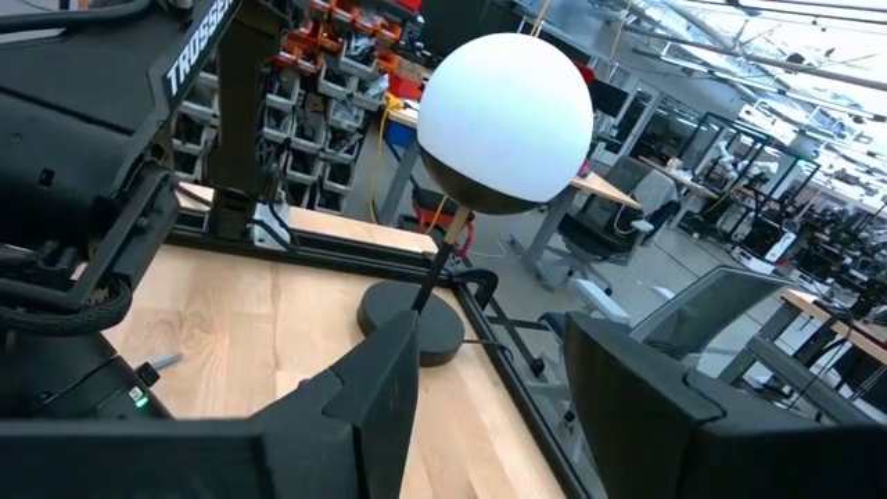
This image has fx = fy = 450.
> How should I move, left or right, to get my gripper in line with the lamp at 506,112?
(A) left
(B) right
(B) right
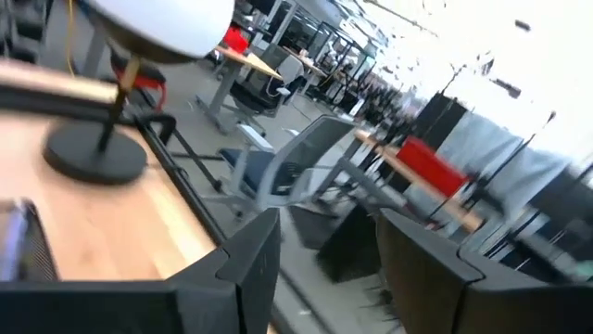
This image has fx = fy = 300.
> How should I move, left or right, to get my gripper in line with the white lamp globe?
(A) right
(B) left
(B) left
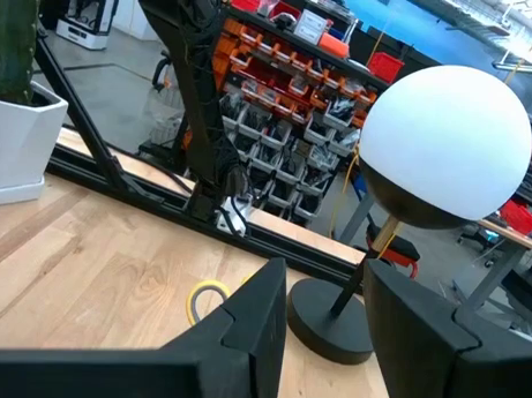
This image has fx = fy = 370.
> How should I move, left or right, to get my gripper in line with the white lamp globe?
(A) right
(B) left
(A) right
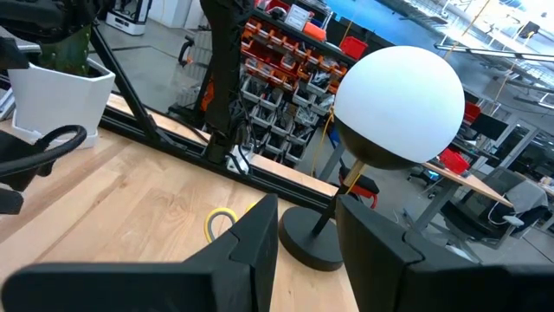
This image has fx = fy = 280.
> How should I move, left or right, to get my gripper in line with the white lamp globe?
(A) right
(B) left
(A) right
